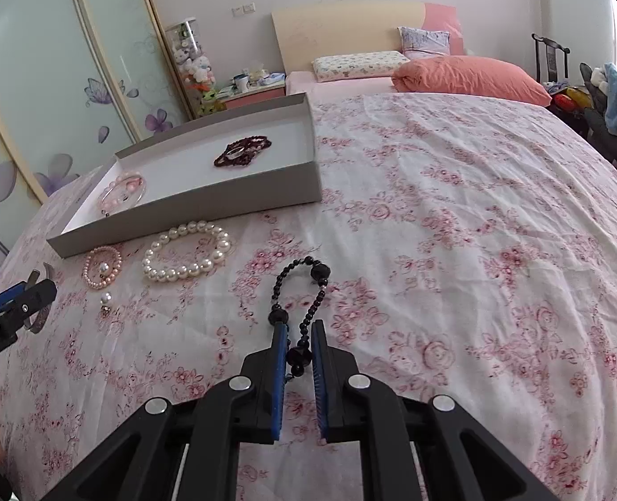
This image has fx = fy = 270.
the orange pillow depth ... 81 centimeters
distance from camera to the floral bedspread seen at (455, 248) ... 15 centimeters
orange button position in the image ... not in view
